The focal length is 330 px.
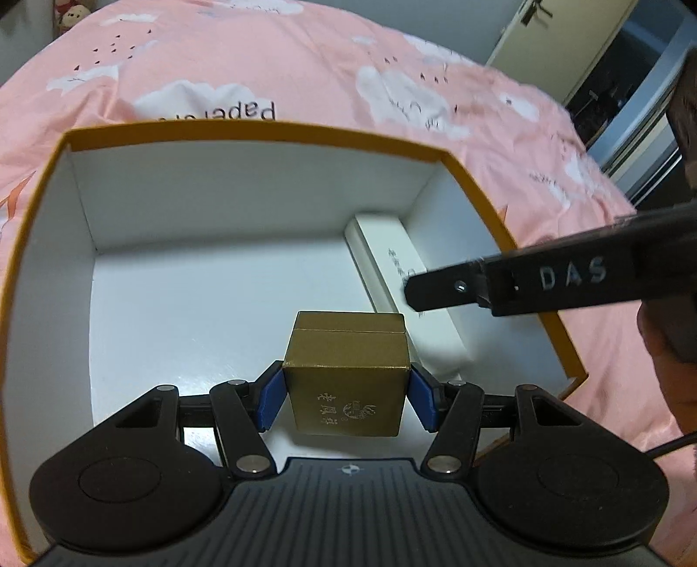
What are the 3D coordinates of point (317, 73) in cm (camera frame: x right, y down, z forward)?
(-3.9, -25.4, 32.1)

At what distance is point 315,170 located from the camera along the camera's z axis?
228 millimetres

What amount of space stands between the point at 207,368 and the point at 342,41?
0.489m

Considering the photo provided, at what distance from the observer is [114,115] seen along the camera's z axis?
251 mm

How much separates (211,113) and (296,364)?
293 mm

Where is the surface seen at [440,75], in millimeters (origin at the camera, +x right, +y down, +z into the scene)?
(175, -417, 514)

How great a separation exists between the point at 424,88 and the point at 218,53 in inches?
13.57

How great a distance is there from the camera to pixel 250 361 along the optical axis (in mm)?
213

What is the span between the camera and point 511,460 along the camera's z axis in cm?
5.6

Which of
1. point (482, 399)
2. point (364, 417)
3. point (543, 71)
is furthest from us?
point (543, 71)

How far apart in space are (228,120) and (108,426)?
17.4 cm

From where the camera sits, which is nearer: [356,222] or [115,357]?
[115,357]

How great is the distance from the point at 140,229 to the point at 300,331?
163mm

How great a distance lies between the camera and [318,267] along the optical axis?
0.276 meters

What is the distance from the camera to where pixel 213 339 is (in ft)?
0.689

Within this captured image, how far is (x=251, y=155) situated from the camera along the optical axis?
0.196 m

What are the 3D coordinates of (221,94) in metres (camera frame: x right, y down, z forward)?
(-0.138, -0.208, 0.282)

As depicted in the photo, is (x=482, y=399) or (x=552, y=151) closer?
(x=482, y=399)

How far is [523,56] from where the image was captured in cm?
138.9

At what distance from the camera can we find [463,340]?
0.262 metres

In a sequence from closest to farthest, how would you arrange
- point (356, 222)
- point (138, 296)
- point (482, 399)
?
point (482, 399) < point (138, 296) < point (356, 222)

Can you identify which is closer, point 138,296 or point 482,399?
point 482,399

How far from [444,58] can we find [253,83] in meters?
0.700
